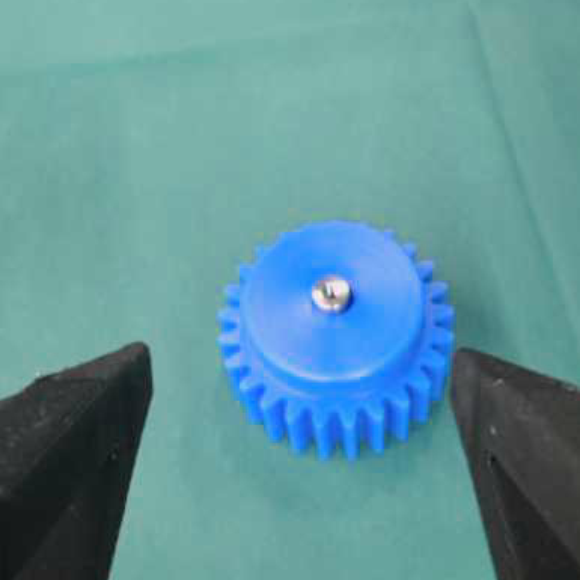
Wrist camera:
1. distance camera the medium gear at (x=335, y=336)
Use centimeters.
31 cm
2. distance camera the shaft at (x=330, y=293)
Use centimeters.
31 cm
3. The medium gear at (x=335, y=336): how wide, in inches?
3 in
